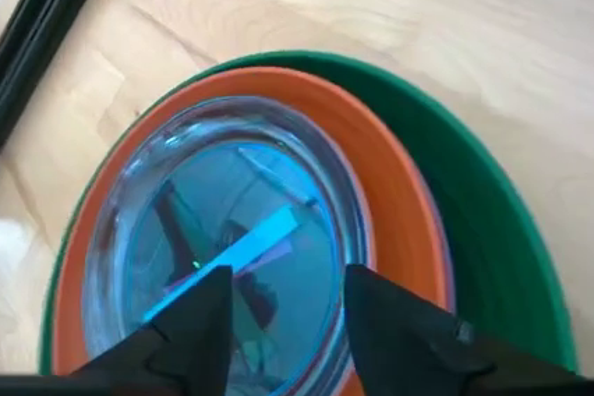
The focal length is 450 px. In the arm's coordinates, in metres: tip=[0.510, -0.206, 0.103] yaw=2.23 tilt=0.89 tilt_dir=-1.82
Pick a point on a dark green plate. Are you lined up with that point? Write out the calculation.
Dark green plate: pixel (509, 293)
Spot straight below the gripper: (412, 305)
Gap right in the picture ≈ 0.041 m
Gap up in the picture ≈ -0.001 m
Picture right, in the arm's axes = (cos(yaw), sin(yaw)) = (cos(2.23), sin(2.23)) = (-0.612, 0.790)
Picture up, in the arm's axes = (-sin(yaw), cos(yaw)) = (-0.790, -0.612)
Move = gap right × picture right + gap up × picture up = 0.041 × (-0.612, 0.790) + (-0.001) × (-0.790, -0.612) = (-0.024, 0.033) m
Goal = tip + move = (0.510, -0.206) + (-0.024, 0.033) = (0.486, -0.173) m
Length of the move = √((-0.024)² + 0.033²) = 0.041 m
Lined up (within 0.02 m)? 0.041 ≥ 0.02, so no
